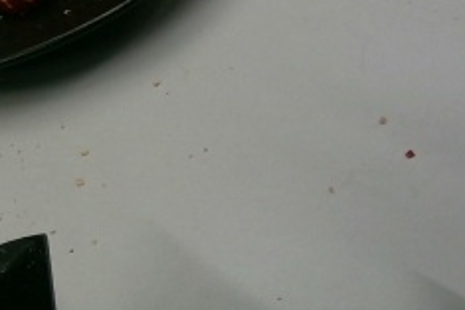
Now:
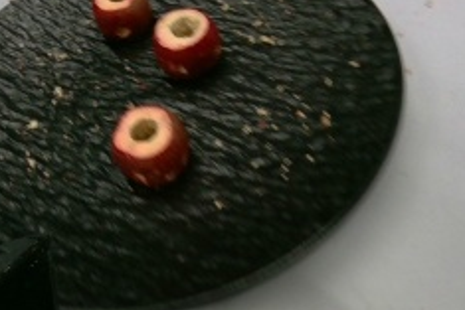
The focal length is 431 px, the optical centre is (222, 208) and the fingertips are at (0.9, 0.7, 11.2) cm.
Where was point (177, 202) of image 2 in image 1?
[36, 20]
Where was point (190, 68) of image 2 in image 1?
out of view
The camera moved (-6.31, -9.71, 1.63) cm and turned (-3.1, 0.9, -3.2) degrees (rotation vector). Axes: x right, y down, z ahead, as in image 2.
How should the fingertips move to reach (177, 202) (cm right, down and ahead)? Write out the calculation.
In image 1: (36, 20)
Lens distortion: small
With the camera's turn undone = (36, 20) rotated by (3.1, -0.9, 3.2) degrees = (35, -21)
Disparity in y = -21 - 202 = -223 px
Pixels from centre = -21 - 208 = -229 px
Depth = (focal length * move down - pixels from centre * move ahead) / disparity = (431 * (-9.71) - (-229) * 1.63) / (-223) = (-4185.01 - (-373.27)) / (-223) = -3811.74 / (-223) = 17.1 cm
Right of the camera = (x - centre x) * depth / focal length = (177 - 222) * 17.1 / 431 = -1.8 cm
Down from the camera = (y - centre y) * depth / focal length = (202 - 208) * 17.1 / 431 = -0.2 cm
From the fingertips = (right, down, depth) - fingertips = (-1.8, -0.2, 17.1) - (0.9, 0.7, 11.2) = (-2.7, -0.9, 5.9) cm
If I closed now, would that point be between the fingertips? no
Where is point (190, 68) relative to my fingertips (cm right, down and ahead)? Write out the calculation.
In image 1: out of view, so can't triangulate
Estimated depth ~ 19.1 cm
Right of the camera = (x - centre x) * depth / focal length = (190 - 222) * 19.1 / 431 = -1.4 cm
Down from the camera = (y - centre y) * depth / focal length = (68 - 208) * 19.1 / 431 = -6.2 cm
From the fingertips = (right, down, depth) - fingertips = (-1.4, -6.2, 19.1) - (0.9, 0.7, 11.2) = (-2.3, -6.9, 7.9) cm
If I closed now, would that point be between the fingertips? no
